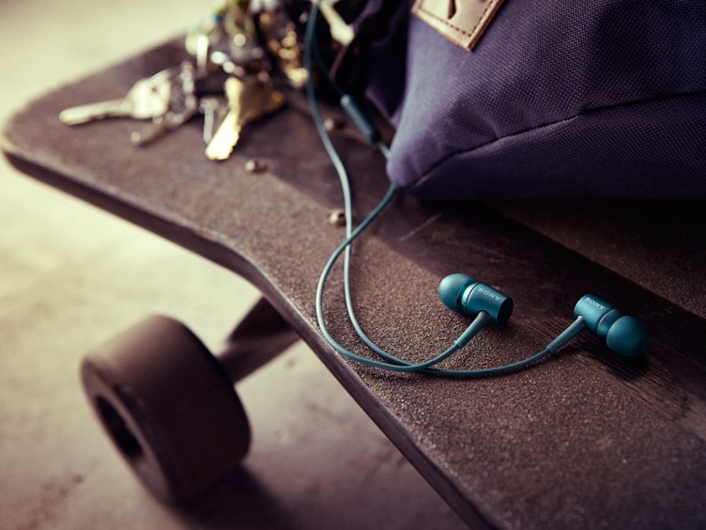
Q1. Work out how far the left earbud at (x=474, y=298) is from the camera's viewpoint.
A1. approximately 29.5 cm

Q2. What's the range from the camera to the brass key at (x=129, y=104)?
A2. approximately 41.4 cm

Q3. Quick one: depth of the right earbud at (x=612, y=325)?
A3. approximately 28.4 cm

